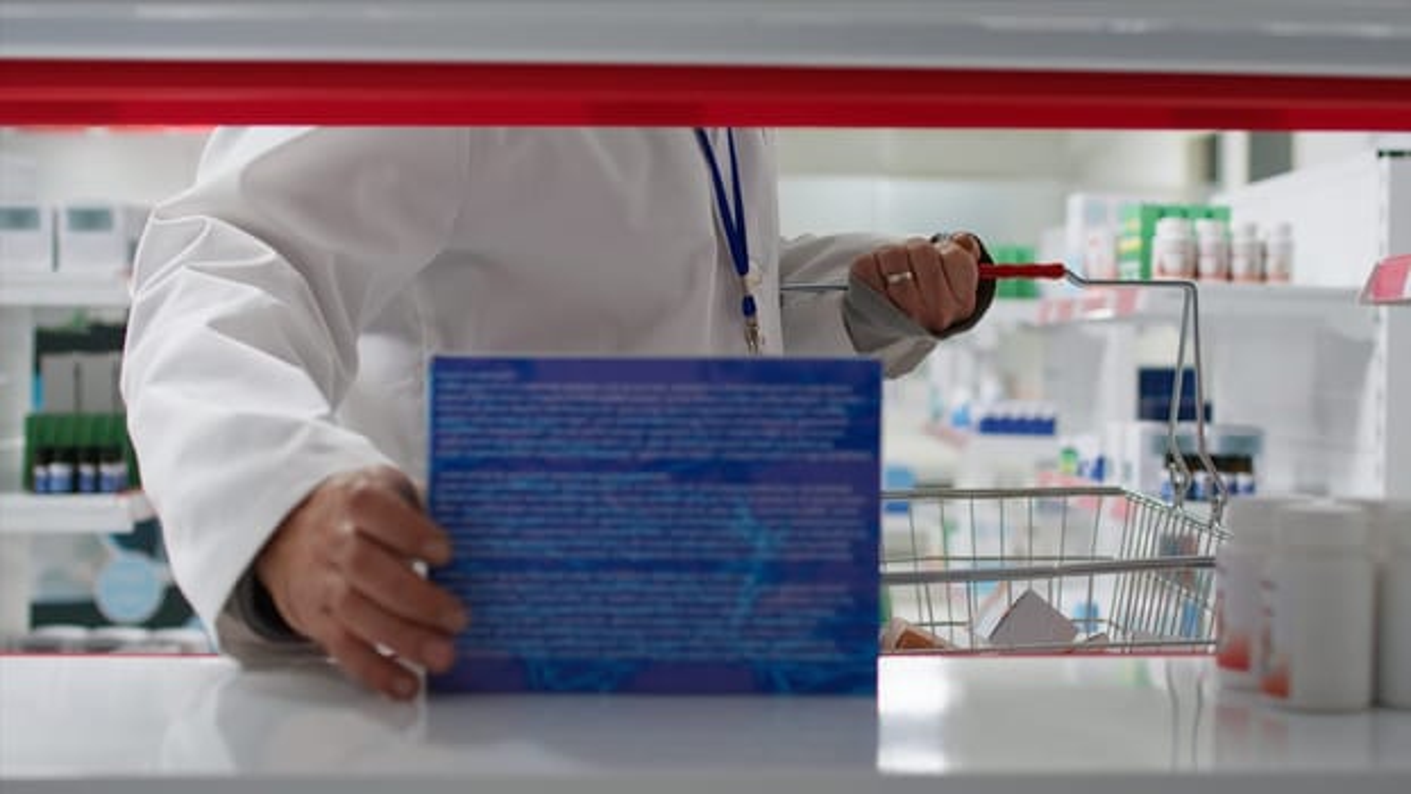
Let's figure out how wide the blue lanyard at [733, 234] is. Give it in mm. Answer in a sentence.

I'd say 13 mm.

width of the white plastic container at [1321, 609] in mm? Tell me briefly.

52 mm or so.

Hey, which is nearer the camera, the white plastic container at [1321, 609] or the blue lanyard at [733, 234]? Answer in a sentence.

The white plastic container is nearer.

